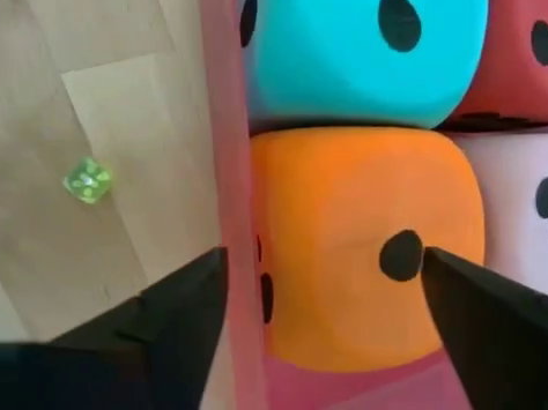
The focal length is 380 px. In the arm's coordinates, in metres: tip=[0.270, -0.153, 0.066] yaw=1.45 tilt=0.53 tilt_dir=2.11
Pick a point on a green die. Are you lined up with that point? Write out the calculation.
Green die: pixel (86, 183)
Where the gripper would land: (295, 250)
Offset right in the image ≈ -0.068 m
Offset up in the image ≈ 0.024 m
Image right, in the arm's axes = (cos(yaw), sin(yaw)) = (cos(1.45), sin(1.45)) = (0.121, 0.993)
Image up, in the arm's axes = (-sin(yaw), cos(yaw)) = (-0.993, 0.121)
Move = offset right · image right + offset up · image up = -0.068 · (0.121, 0.993) + 0.024 · (-0.993, 0.121) = (-0.032, -0.065) m
Goal = tip + move = (0.270, -0.153) + (-0.032, -0.065) = (0.238, -0.218) m
Length of the move = √((-0.032)² + (-0.065)²) = 0.072 m
Lined up (within 0.02 m)? 0.072 ≥ 0.02, so no
